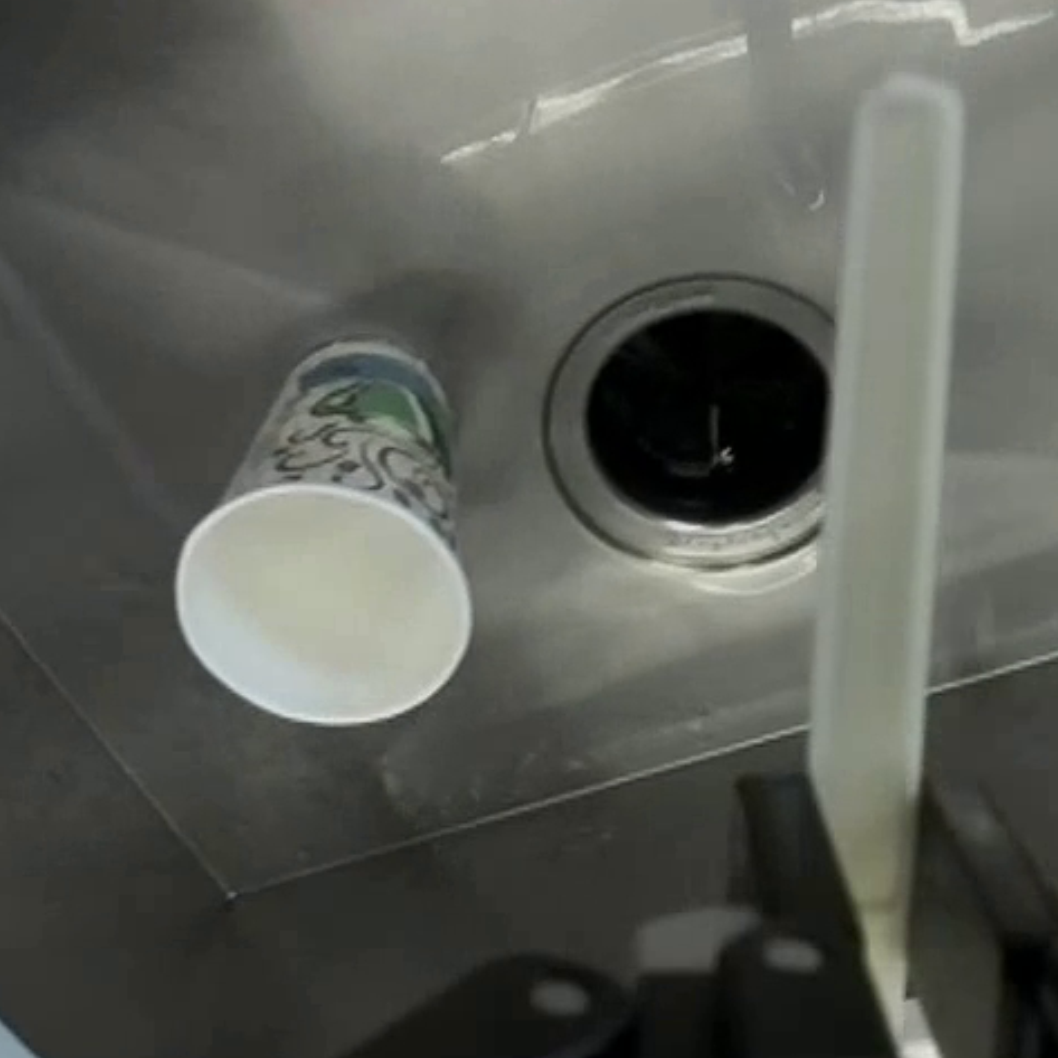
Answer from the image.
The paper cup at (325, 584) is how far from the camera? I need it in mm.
499 mm

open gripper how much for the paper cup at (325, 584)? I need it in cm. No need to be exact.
8 cm

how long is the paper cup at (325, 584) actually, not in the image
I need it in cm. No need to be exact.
12 cm

